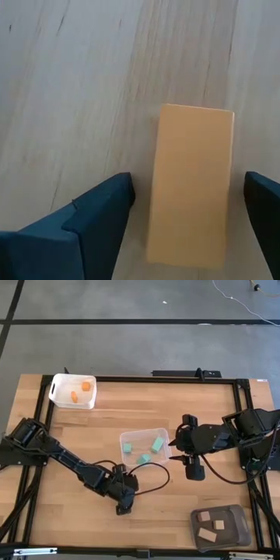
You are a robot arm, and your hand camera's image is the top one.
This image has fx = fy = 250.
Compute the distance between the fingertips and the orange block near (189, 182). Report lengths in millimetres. 17
